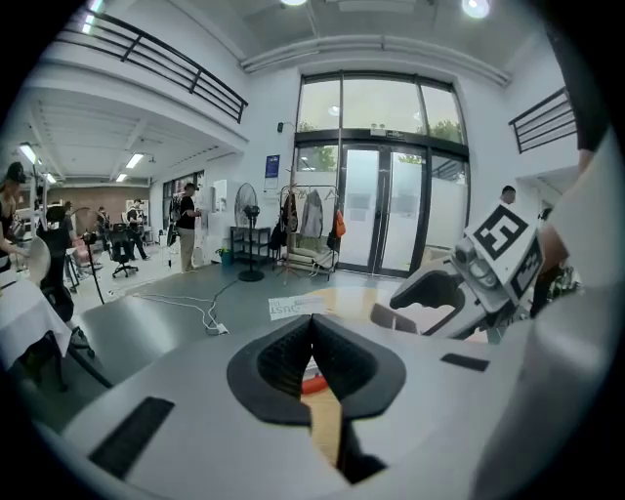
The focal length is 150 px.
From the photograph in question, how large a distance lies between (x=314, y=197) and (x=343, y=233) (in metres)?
0.762

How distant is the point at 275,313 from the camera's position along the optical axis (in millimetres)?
367

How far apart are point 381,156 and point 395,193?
72.6 centimetres

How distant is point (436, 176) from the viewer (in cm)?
209.4

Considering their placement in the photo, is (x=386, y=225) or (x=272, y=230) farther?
(x=272, y=230)

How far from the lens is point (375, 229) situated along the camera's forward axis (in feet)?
8.284

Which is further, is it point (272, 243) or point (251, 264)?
point (272, 243)

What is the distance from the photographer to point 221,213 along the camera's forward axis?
253.1cm

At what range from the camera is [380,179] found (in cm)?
235.7

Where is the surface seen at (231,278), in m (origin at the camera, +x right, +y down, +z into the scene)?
(-1.213, 0.523, 2.083)

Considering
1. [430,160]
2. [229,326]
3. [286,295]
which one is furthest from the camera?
[430,160]

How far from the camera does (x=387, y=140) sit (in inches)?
84.68

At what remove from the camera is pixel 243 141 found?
2544mm

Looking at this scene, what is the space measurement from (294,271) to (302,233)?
69.5 centimetres

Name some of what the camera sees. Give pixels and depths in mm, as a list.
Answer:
- blue wall sign (271, 166): 2563 mm

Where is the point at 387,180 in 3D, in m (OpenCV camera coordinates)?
(1.369, -1.161, 2.325)

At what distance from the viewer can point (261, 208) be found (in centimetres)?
274.7

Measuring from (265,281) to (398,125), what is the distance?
3660 millimetres
